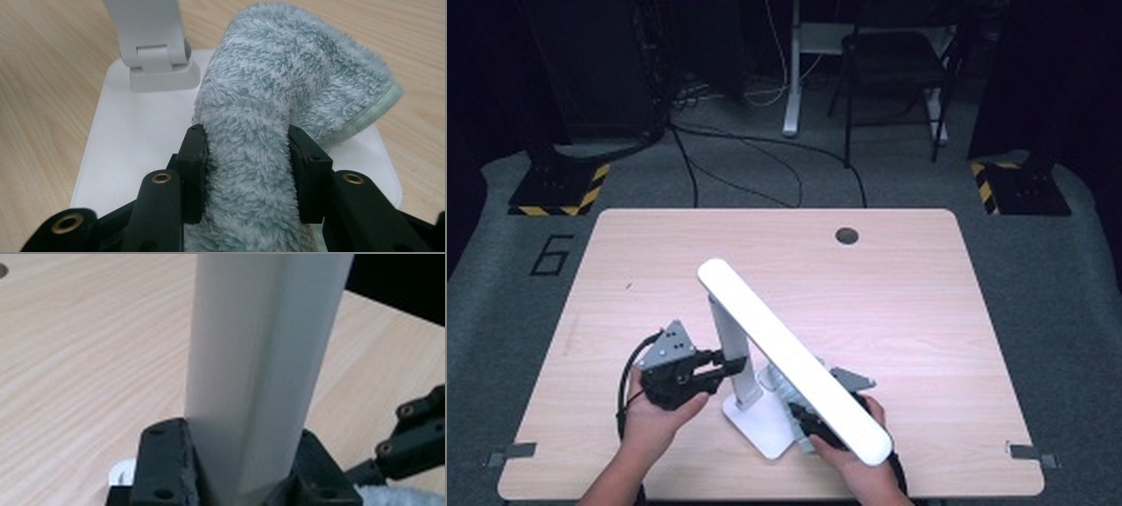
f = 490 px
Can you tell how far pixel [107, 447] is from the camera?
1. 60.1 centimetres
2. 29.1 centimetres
2.
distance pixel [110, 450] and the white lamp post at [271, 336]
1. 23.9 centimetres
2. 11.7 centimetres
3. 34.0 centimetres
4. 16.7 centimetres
1.
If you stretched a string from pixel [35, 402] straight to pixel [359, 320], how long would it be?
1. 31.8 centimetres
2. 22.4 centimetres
1.
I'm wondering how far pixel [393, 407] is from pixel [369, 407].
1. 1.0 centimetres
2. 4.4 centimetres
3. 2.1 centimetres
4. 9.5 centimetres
3.
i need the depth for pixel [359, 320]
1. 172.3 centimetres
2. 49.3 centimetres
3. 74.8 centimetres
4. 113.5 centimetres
2.
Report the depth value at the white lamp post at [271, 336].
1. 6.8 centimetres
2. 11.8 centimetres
1.
